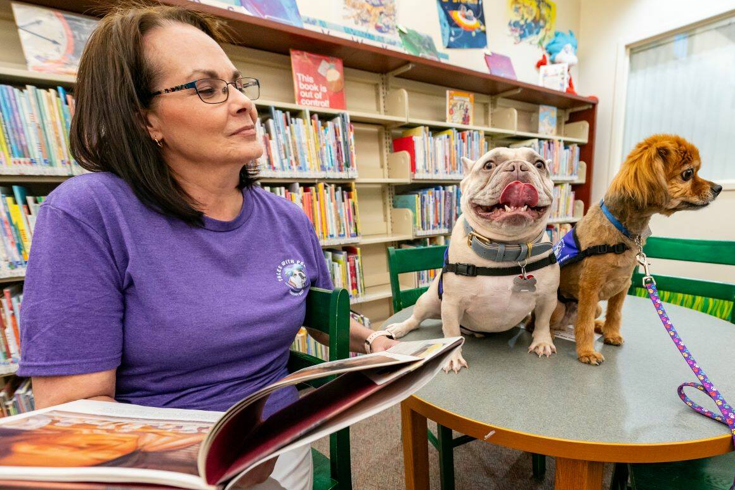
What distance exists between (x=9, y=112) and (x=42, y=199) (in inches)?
14.2

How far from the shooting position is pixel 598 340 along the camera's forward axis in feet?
2.91

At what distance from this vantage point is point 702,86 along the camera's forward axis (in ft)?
8.74

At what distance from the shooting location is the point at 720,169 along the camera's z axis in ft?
8.67

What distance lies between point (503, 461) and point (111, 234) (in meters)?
1.58

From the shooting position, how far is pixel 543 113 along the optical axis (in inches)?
116

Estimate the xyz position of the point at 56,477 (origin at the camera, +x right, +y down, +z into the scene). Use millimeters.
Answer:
(-261, 196, 271)

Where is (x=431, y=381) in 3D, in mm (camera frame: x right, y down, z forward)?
(144, 307, 715)

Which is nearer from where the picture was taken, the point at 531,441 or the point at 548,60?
the point at 531,441

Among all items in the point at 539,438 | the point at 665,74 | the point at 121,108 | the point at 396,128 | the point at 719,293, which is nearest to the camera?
the point at 539,438

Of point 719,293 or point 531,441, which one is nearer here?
point 531,441

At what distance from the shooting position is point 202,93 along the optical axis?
664 millimetres

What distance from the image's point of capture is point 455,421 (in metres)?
0.60

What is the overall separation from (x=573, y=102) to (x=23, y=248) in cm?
407

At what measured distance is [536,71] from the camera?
3095 mm

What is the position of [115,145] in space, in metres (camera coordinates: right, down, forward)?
(-0.49, -0.20, 0.63)

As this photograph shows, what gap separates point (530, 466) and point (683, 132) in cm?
325

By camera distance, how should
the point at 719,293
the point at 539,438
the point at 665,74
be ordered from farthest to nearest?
the point at 665,74 > the point at 719,293 > the point at 539,438

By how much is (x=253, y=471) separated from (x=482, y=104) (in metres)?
3.10

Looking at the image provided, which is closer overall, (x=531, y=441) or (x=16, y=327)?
(x=531, y=441)

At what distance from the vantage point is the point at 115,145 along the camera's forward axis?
63 cm

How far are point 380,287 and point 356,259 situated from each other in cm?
51

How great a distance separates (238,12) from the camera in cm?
148
